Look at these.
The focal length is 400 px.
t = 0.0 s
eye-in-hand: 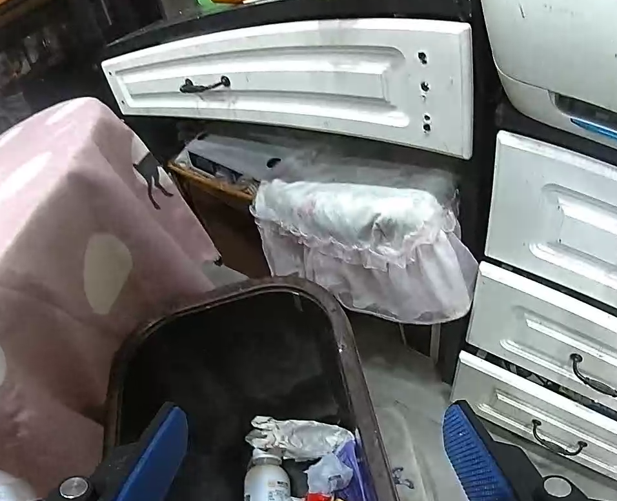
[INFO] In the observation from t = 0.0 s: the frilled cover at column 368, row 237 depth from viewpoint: 52.5 cm
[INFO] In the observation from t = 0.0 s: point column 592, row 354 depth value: 40.3 cm
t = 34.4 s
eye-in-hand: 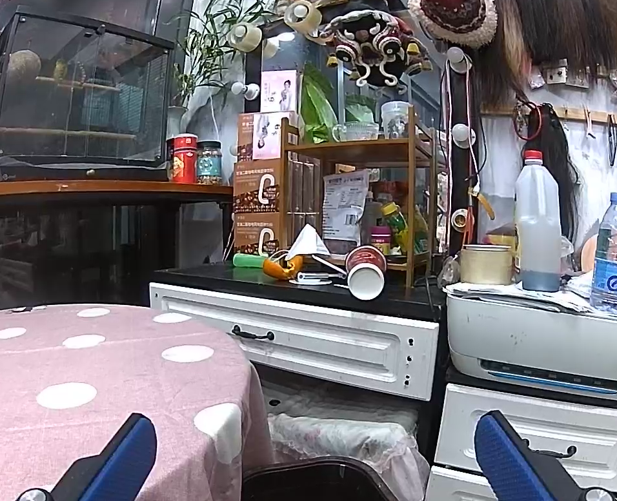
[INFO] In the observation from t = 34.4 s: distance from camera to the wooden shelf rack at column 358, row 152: 97.5 cm
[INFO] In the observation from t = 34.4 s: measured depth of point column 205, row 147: 126.8 cm
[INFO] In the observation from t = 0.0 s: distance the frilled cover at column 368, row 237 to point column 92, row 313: 35.7 cm
